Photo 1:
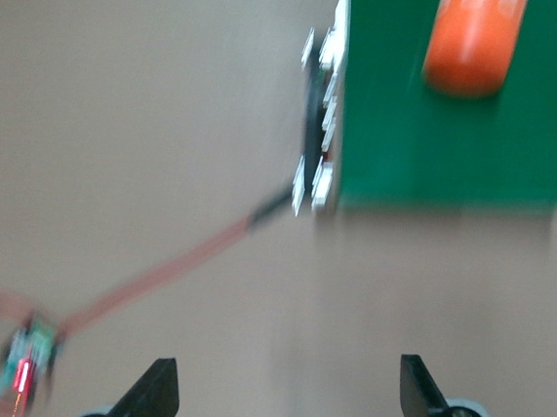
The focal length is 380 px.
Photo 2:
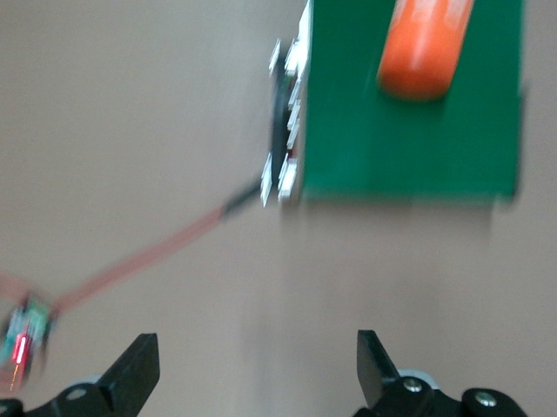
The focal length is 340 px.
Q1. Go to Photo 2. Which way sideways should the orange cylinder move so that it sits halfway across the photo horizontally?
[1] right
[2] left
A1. [2] left

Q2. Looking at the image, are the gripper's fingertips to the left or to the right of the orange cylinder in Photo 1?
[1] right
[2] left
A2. [2] left

